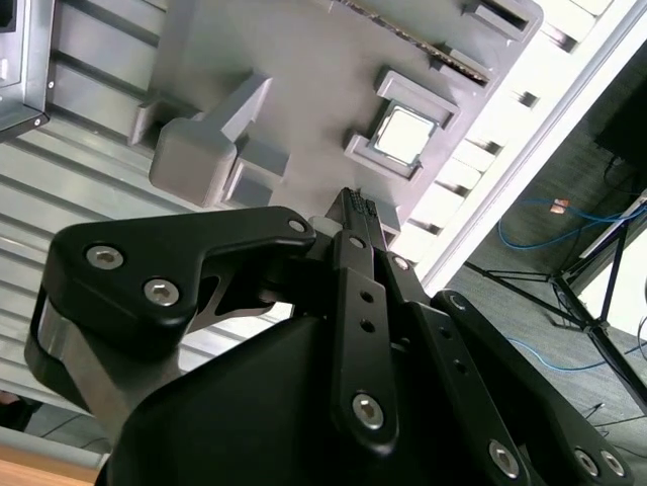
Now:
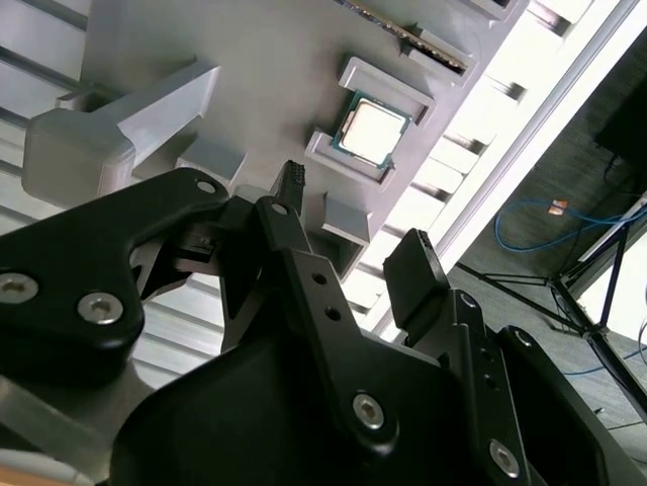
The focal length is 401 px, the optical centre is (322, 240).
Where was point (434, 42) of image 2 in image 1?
[461, 58]
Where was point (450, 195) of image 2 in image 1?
[469, 191]
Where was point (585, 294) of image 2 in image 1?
[586, 290]
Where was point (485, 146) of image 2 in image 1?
[501, 147]
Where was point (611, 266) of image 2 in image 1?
[611, 263]
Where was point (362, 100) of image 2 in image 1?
[396, 108]
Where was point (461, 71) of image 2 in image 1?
[484, 83]
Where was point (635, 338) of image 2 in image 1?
[634, 334]
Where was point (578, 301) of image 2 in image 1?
[579, 297]
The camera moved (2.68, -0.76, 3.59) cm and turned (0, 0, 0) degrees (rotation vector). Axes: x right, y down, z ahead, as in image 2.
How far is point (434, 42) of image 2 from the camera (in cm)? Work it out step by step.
In image 1: (461, 58)
Lens distortion: small
Corrected for the turn = (461, 58) rotated by (0, 0, 0) degrees = (461, 58)
Disparity in x = 461 − 434 = 27 px
Pixels from centre = 461 − 322 = 139 px
Depth = (focal length × move right − pixels from centre × move ahead) ÷ disparity = (401 × 2.68 − 139 × 3.59) ÷ 27 = (1074.68 − 499.01) ÷ 27 = 575.67 ÷ 27 = 21.3 cm
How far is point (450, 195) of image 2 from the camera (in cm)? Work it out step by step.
In image 1: (469, 191)
Lens distortion: small
Corrected for the turn = (469, 191) rotated by (0, 0, 0) degrees = (469, 191)
Disparity in x = 469 − 450 = 19 px
Pixels from centre = 469 − 322 = 147 px
Depth = (focal length × move right − pixels from centre × move ahead) ÷ disparity = (401 × 2.68 − 147 × 3.59) ÷ 19 = (1074.68 − 527.73) ÷ 19 = 546.95 ÷ 19 = 28.8 cm
